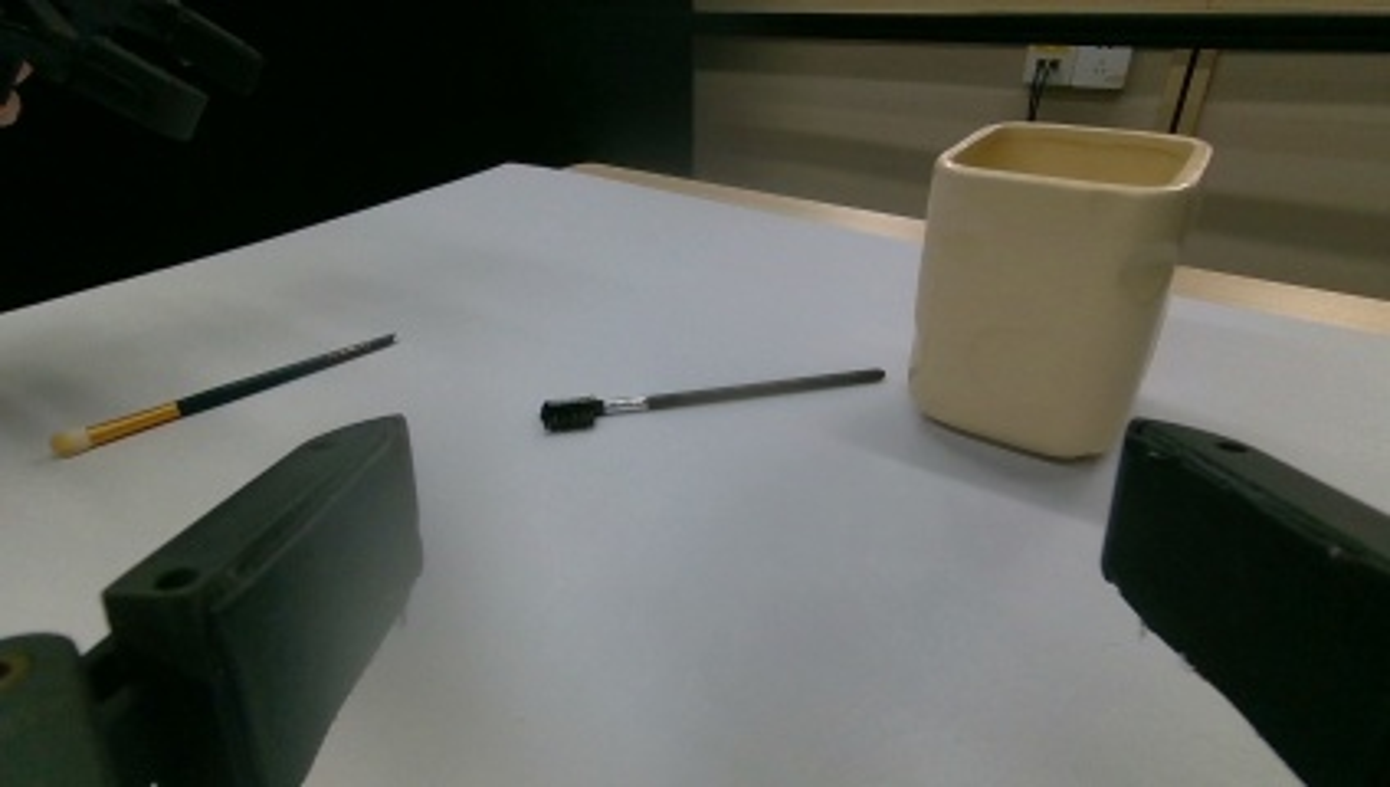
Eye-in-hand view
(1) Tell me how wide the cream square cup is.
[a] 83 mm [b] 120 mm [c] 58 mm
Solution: a
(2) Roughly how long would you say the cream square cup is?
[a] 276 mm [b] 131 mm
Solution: b
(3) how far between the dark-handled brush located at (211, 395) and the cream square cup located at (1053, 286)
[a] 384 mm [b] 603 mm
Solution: a
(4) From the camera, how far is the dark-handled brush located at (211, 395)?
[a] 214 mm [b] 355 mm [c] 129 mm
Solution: b
